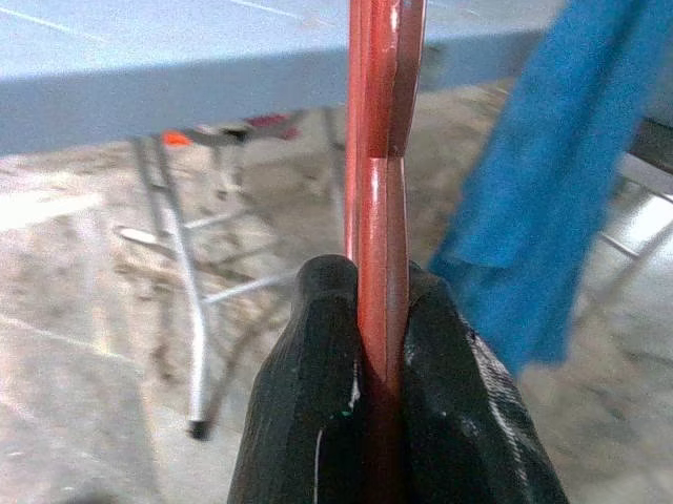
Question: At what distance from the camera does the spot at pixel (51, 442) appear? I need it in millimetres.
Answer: approx. 783 mm

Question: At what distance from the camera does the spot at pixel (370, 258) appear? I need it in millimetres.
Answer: approx. 73 mm

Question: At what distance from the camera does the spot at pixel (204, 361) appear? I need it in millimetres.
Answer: approx. 834 mm

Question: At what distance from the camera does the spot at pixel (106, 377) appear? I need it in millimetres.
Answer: approx. 869 mm

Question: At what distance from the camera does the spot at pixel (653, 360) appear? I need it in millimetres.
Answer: approx. 1049 mm

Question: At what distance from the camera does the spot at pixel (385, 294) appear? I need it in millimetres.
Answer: approx. 71 mm

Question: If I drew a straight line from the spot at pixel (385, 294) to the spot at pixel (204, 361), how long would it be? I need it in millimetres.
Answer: approx. 838 mm

